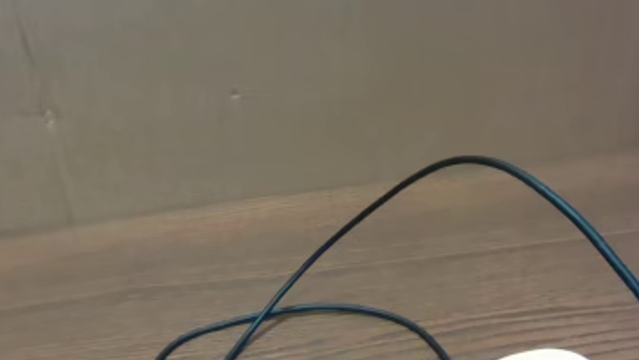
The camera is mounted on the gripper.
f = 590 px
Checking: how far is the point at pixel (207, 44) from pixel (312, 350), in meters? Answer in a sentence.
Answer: Taking depth into account, the point at pixel (207, 44) and pixel (312, 350) are 0.324 m apart.
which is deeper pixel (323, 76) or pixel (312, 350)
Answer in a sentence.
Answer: Between pixel (312, 350) and pixel (323, 76), the one that lies farther from the camera is pixel (323, 76).
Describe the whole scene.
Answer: A thin dark cable loops across a brown surface with a wood-grain look. Behind it is a plain grey-brown surface with a few small marks. Part of a white, rounded object shows at the bottom edge.
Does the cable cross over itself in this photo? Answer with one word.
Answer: Yes
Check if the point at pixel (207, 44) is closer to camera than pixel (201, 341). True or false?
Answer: False.
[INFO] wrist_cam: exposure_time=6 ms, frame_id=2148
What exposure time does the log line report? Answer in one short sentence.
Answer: The log line reports an exposure time of 6 ms.
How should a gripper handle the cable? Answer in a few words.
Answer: Grip it gently and avoid sharp bends.
